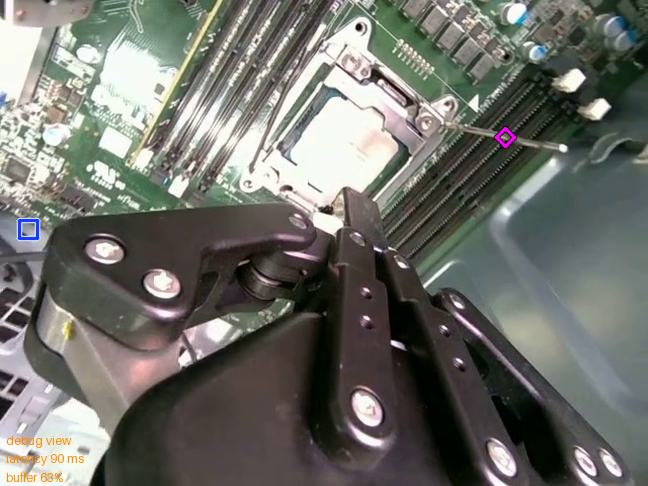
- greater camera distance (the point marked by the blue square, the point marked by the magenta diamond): The point marked by the blue square.
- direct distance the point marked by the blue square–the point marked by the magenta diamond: 0.270 m.
